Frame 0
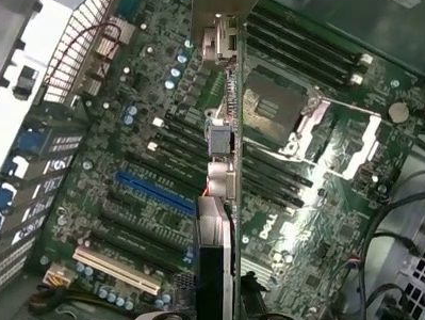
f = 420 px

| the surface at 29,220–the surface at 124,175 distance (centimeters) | 9.2 |
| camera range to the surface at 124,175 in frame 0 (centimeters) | 38.9 |
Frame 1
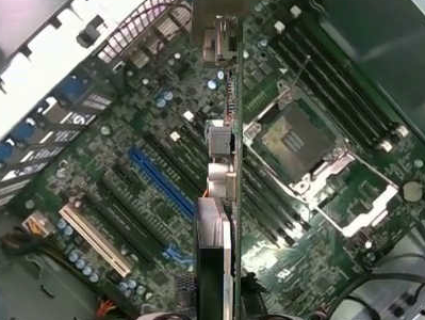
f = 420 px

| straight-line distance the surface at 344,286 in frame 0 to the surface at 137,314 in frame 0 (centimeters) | 20.3 |
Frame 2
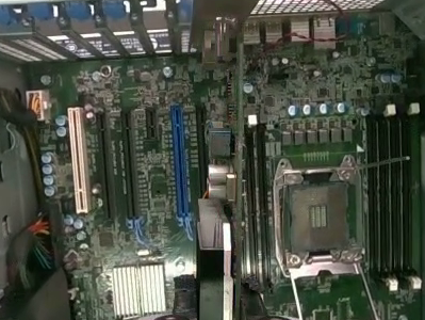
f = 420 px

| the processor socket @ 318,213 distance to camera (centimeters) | 36.3 |
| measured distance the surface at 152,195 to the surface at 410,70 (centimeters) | 24.3 |
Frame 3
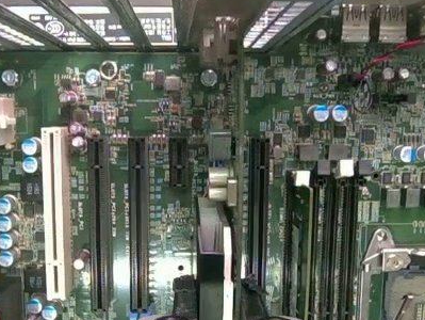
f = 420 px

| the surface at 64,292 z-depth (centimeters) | 20.6 |
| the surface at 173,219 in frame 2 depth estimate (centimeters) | 35.5 |
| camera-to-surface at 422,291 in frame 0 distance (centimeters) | 39.9 |
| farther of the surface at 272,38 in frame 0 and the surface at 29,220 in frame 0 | surface at 272,38 in frame 0 |
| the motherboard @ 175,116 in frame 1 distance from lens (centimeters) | 39.0 |
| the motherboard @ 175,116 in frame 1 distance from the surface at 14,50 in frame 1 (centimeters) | 16.8 |
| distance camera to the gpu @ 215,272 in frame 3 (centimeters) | 13.2 |
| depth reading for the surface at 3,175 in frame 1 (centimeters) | 28.9 |
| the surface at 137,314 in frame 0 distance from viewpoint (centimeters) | 39.7 |
